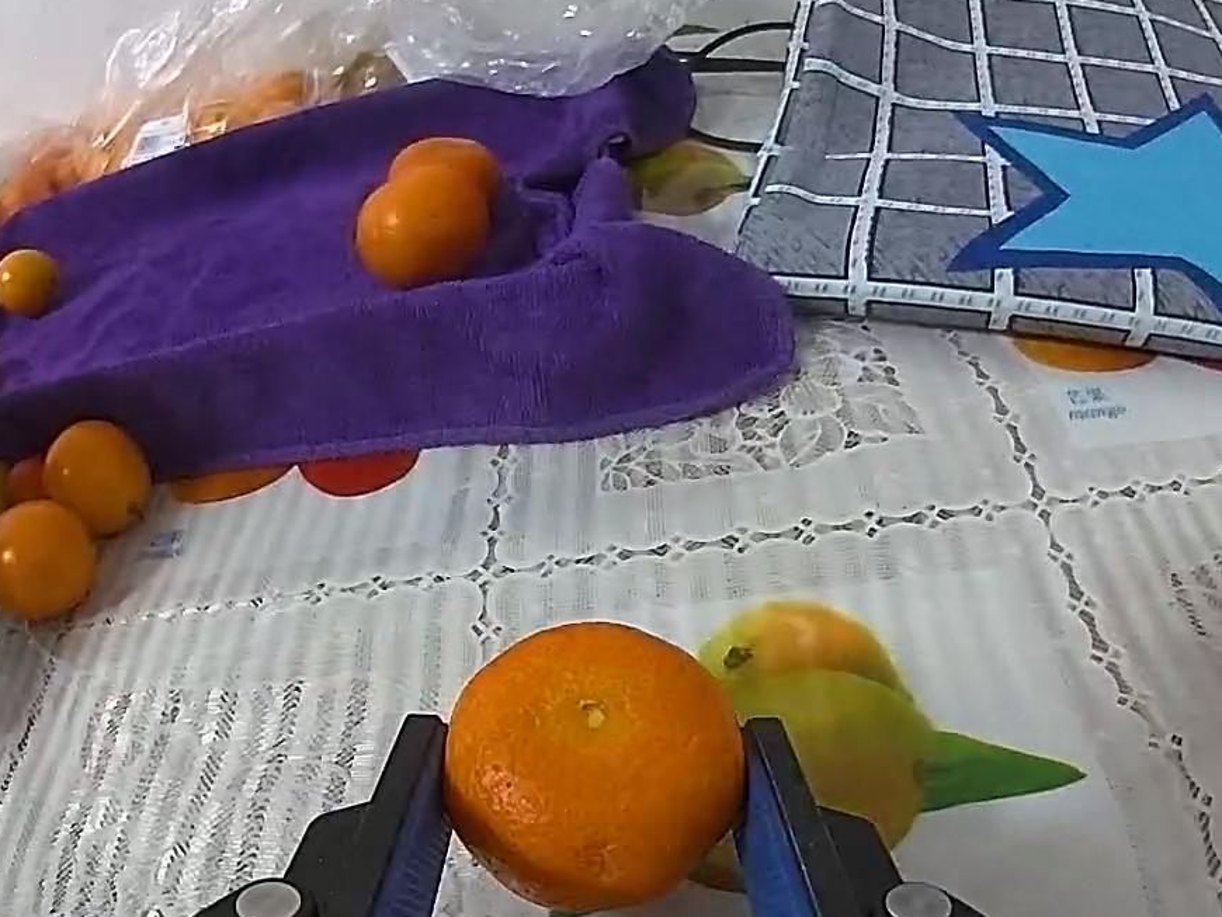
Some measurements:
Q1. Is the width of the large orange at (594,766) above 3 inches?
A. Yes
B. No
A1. B. No

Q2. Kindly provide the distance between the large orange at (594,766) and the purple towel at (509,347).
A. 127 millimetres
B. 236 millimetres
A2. A. 127 millimetres

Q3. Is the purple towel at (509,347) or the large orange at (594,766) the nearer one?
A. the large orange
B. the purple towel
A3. A. the large orange

